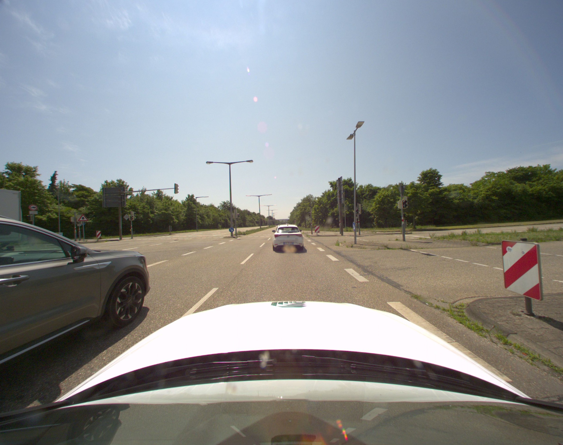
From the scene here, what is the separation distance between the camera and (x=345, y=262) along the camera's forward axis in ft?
25.5

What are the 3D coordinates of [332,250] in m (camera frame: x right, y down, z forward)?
(2.50, 1.54, 11.17)

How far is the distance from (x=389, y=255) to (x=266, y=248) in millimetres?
6750

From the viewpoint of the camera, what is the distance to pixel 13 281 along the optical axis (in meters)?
1.90

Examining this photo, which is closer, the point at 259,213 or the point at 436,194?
the point at 436,194

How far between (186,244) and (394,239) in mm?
16489

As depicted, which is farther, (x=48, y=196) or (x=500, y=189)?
(x=500, y=189)

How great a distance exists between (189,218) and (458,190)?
62.5 metres

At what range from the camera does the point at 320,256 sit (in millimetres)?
9462

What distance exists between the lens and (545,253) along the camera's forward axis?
8.34m

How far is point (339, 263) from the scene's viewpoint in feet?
25.0

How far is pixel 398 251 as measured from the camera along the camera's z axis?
10.4 meters

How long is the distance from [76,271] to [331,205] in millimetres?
46907

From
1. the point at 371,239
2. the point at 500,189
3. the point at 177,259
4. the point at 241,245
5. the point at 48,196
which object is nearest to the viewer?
the point at 177,259

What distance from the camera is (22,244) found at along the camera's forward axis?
2099 mm

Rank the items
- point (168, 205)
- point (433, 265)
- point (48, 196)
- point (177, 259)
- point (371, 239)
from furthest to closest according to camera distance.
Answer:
point (168, 205) > point (48, 196) > point (371, 239) > point (177, 259) > point (433, 265)

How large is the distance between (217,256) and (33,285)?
8005 millimetres

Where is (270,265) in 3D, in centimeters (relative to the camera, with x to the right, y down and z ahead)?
(-56, 157, 761)

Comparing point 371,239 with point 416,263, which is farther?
point 371,239

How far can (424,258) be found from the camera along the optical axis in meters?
8.03

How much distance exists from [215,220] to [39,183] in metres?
46.8

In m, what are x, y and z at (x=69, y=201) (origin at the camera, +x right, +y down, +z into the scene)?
(-40.35, -3.61, 39.30)

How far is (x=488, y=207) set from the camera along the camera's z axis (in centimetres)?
4080
